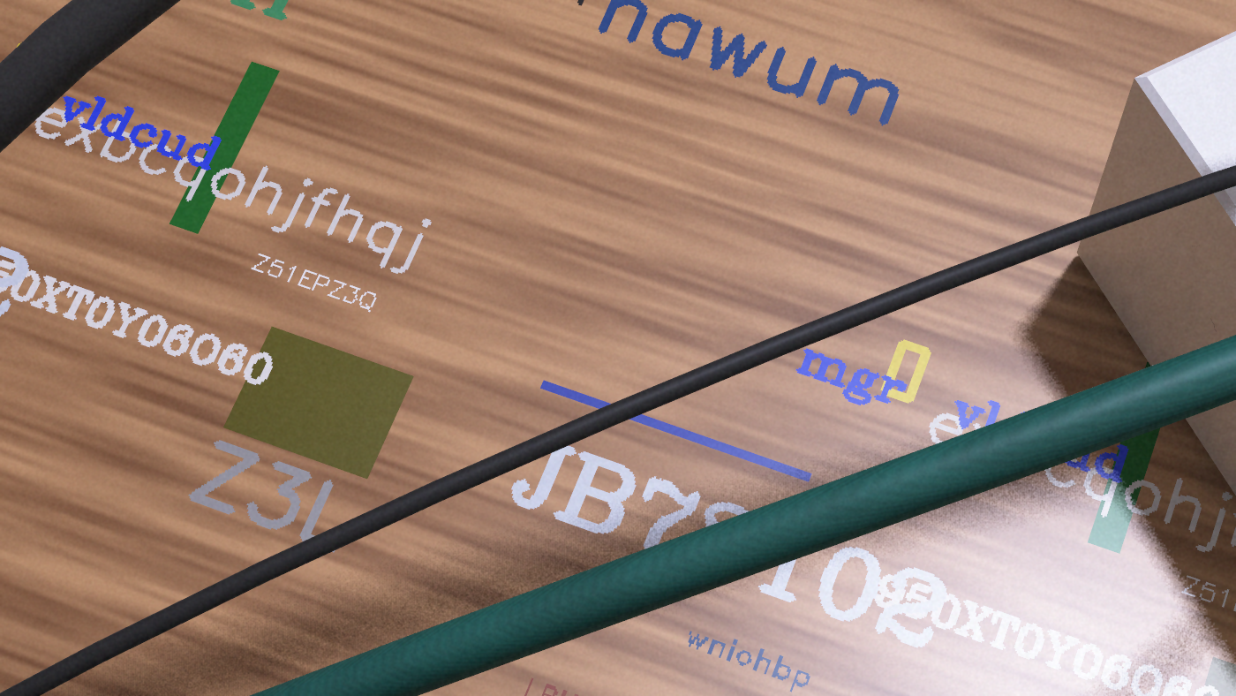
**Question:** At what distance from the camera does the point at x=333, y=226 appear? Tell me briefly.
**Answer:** I'd estimate 76.9 cm.

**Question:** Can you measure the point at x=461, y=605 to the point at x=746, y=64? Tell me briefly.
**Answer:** Straight line: 18.2 cm.

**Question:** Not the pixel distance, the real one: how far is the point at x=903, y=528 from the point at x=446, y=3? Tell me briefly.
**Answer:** My estimate is 20.5 cm.

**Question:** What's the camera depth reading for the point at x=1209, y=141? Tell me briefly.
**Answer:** About 66.8 cm.

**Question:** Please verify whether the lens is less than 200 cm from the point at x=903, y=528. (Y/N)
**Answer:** Y

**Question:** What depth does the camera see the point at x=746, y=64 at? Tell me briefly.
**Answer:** Somewhere near 79.1 cm.

